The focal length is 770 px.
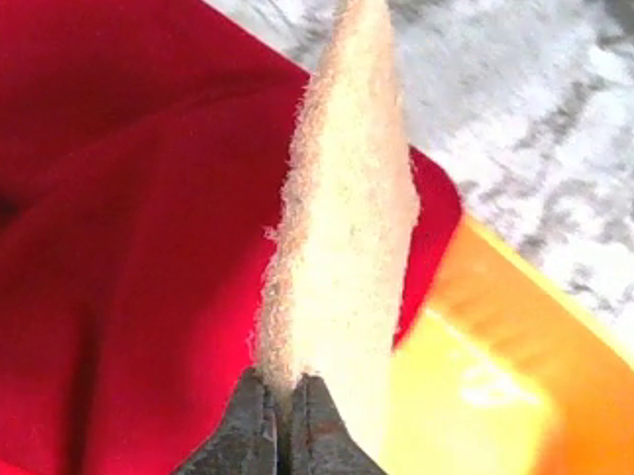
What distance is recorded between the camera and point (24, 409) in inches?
11.00

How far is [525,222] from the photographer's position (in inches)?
17.78

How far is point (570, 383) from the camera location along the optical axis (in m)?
0.389

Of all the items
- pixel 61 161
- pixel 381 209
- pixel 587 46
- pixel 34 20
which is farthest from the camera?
pixel 587 46

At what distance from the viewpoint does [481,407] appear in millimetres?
396

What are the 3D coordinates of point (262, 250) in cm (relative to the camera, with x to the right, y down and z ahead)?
(-2.2, 0.6, 31.0)

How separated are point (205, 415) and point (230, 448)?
188 millimetres

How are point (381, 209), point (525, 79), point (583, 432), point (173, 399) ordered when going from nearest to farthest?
point (381, 209)
point (173, 399)
point (583, 432)
point (525, 79)

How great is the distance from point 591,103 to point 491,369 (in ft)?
0.677

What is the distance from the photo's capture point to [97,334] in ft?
0.944

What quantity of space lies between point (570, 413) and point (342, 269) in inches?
10.77

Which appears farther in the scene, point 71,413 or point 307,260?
point 71,413

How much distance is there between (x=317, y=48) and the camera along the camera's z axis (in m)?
0.440

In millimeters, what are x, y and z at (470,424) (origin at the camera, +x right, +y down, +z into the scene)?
(78, 96, 390)

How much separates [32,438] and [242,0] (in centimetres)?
26.5

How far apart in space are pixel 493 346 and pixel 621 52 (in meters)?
0.255

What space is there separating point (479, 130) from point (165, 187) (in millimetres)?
229

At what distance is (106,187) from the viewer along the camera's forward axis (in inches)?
12.27

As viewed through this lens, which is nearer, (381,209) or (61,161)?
(381,209)

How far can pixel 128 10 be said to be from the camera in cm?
38.0

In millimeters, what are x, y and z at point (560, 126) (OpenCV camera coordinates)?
(152, -69, 491)

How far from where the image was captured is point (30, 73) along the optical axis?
0.346 metres
